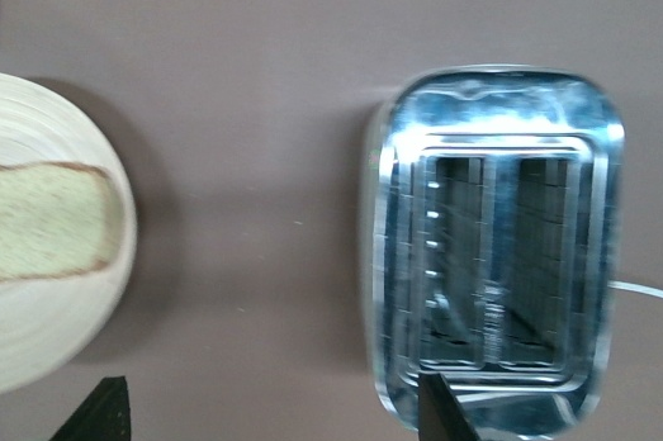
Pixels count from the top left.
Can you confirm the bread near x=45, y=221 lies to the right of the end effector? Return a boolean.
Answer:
false
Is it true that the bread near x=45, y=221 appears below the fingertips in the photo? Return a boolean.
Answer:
False.
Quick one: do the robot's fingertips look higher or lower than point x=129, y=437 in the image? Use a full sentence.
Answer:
In the image, the robot's fingertips appear higher than point x=129, y=437.
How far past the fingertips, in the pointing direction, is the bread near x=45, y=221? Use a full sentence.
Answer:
Depth-wise, along the approach, the bread near x=45, y=221 lies in front of the fingers by 32.7 cm.
